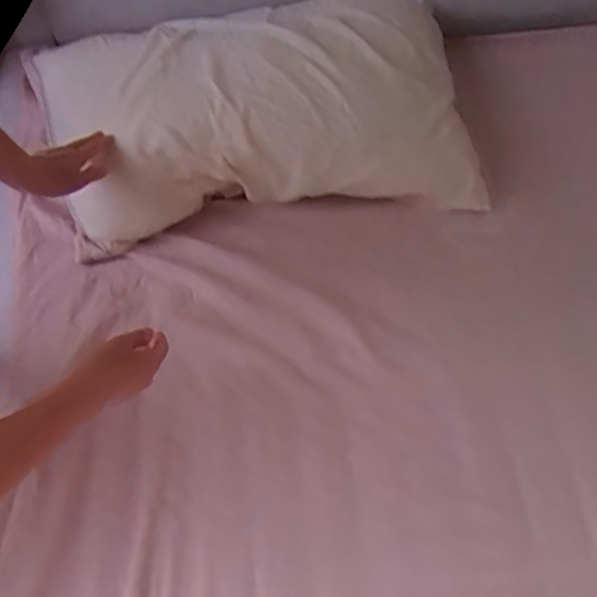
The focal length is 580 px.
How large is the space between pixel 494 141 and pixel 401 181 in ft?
1.79

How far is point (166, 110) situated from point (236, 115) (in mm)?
97

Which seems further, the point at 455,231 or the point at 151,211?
the point at 455,231

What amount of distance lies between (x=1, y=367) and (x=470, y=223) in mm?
734

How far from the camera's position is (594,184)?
1271 mm

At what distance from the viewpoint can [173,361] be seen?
79.4cm

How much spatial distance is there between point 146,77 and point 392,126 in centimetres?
36.0

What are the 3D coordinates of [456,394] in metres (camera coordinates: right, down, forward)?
(0.210, 0.128, 0.771)

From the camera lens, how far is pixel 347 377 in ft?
2.56

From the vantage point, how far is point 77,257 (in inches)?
34.03

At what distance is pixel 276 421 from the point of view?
756 millimetres

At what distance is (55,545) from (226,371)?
0.29 m

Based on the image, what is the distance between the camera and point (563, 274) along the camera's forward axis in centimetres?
89.3

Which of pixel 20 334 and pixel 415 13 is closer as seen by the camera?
pixel 20 334

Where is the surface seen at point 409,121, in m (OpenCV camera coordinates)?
(0.157, -0.251, 0.816)

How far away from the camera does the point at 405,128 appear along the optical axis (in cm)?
80.8

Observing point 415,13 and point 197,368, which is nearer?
point 197,368

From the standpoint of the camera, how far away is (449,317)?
2.774 ft

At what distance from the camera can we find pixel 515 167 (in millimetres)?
1236

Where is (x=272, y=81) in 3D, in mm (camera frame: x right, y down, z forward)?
(-36, -305, 808)

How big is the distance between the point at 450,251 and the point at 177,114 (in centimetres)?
45.1
